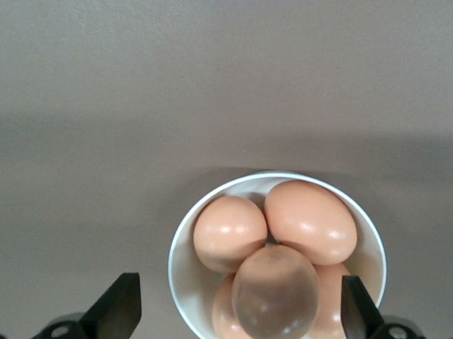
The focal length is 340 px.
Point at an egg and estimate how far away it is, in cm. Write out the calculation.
Pixel: (310, 220)
Endpoints: (267, 194), (354, 247)
Size in the image = sqrt((354 - 267)**2 + (247 - 194)**2) = 102 px
True size ~ 5.5 cm
Depth = focal length * true size / size in the image = 340 * 5.5 / 102 = 18.3 cm
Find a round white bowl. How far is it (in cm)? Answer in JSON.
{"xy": [194, 285], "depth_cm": 20.0}
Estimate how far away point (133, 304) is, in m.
0.142
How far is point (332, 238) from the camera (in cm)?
18.0
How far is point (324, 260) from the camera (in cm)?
18.5
